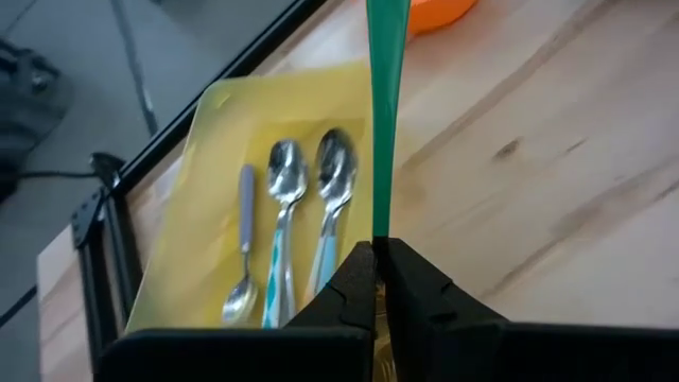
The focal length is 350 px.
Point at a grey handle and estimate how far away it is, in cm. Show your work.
Pixel: (246, 187)
Edges: (246, 165), (246, 252)
Apparent size = 252 - 165 = 87 px
True size ~ 8.9 cm
Depth = focal length * true size / apparent size = 350 * 8.9 / 87 = 35.8 cm
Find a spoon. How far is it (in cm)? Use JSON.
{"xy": [286, 174], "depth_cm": 32.0}
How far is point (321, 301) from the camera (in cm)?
6.7
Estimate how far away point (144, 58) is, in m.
2.326
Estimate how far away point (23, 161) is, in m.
2.685
